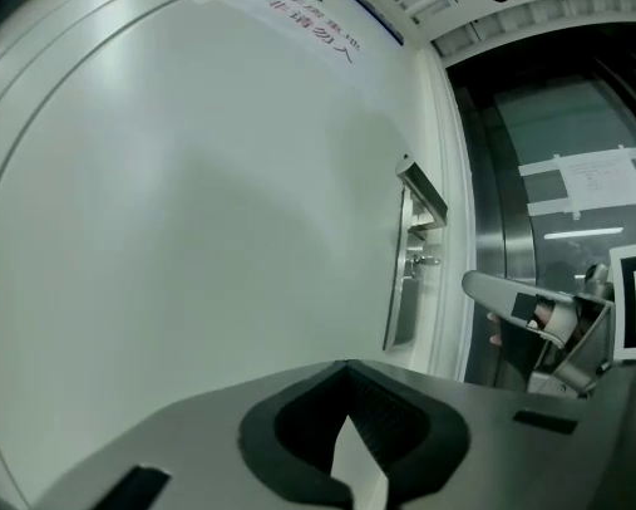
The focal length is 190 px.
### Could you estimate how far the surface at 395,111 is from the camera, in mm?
It's 312 mm away.

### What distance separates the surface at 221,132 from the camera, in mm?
140 mm from the camera.

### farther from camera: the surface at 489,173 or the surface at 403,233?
I think the surface at 489,173.

